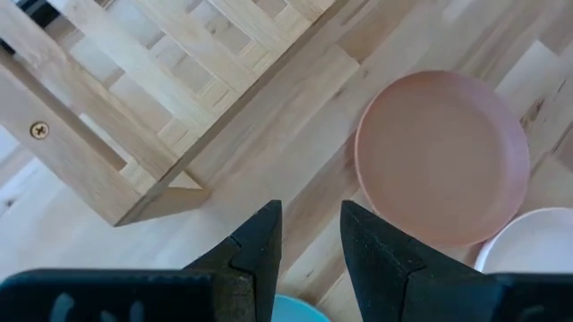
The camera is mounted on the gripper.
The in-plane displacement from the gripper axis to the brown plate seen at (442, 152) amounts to 161 mm right and 43 mm down.
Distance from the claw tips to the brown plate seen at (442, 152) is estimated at 268 mm.
